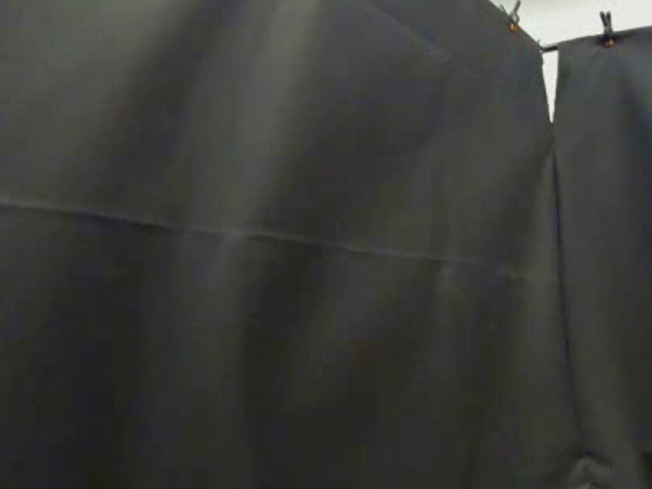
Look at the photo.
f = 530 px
Prompt: Please report the distance between the lens and the point at (370,365). Give it in centimeters. Reply in plain English.
Response: Measured from the camera, the point at (370,365) is 65.9 cm away.

Prompt: Work out whether the point at (569,357) or the point at (271,261) is the more distant one. Reply in plain English.
Response: Of the point at (569,357) and the point at (271,261), the one with the larger depth is the point at (569,357).

Prompt: Need the closer of the point at (646,232) and the point at (330,152) to the camera. Reply in plain English.
Response: For the point at (646,232) versus the point at (330,152), closer to the camera is the point at (330,152).

Prompt: How far does the camera sit from the point at (235,33) in centimeters? Reply in plain English.
Response: The distance from the camera to the point at (235,33) is 64.8 cm.

Prompt: From this vantage point, how far off is the point at (354,13) in centimeters? Reply in plain English.
Response: Measured from the camera, the point at (354,13) is 77.3 cm away.

